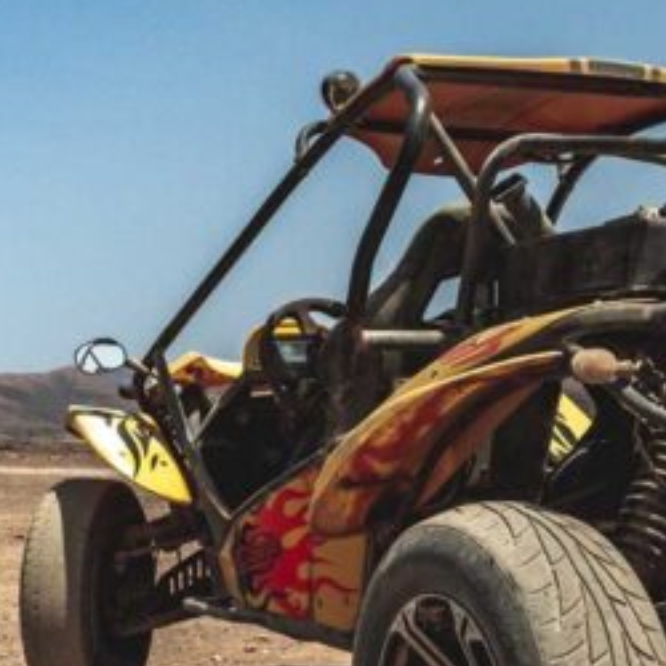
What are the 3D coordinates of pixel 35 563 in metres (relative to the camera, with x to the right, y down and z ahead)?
(-1.10, 0.86, 6.25)

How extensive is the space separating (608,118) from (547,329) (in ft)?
7.52

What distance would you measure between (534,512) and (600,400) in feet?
3.51

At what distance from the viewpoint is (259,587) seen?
17.7 feet

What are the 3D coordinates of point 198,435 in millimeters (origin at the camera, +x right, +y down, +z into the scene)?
(-480, 367, 6029)

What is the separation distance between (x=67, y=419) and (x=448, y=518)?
3060mm

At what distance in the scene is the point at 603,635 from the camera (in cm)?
346

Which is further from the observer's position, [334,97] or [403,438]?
[334,97]

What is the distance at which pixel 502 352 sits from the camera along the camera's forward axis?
4017mm

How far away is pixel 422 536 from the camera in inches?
153

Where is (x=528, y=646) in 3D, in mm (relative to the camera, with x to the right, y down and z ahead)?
(399, 639, 3458)

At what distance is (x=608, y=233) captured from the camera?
14.8 ft

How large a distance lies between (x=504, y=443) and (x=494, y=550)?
3.43 ft

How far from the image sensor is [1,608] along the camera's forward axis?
29.9ft

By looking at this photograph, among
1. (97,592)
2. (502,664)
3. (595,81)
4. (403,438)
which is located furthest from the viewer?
(97,592)

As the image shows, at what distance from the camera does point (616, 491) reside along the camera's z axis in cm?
479

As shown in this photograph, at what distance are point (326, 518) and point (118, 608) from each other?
1.98 meters

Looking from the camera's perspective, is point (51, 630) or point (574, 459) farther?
point (51, 630)

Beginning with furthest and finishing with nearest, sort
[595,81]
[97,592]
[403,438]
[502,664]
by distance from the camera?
[97,592] > [595,81] > [403,438] > [502,664]

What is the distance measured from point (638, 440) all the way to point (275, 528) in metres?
1.43

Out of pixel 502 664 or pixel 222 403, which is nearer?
pixel 502 664

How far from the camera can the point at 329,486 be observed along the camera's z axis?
4632 millimetres

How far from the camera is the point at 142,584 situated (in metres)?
6.49
